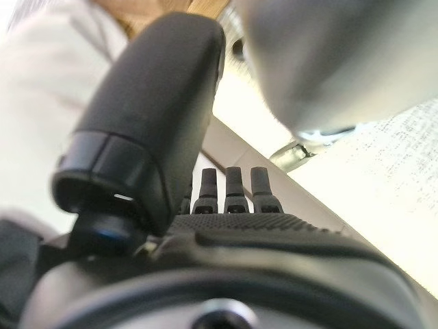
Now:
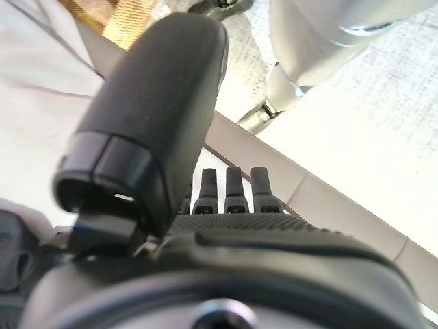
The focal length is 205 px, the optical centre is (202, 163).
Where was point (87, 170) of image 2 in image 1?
on the gripper
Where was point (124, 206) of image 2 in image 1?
on the gripper
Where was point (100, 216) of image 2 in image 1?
on the gripper
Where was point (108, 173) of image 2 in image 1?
on the gripper
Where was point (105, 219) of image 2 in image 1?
on the gripper
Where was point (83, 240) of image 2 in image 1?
on the gripper
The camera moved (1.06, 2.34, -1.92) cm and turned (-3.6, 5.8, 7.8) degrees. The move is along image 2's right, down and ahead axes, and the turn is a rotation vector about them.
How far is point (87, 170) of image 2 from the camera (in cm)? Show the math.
Same point in image 1: it moves with the camera, so can't triangulate
Depth ≈ 4.9 cm
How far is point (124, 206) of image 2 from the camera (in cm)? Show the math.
Same point in image 1: it moves with the camera, so can't triangulate
Depth ≈ 5.5 cm
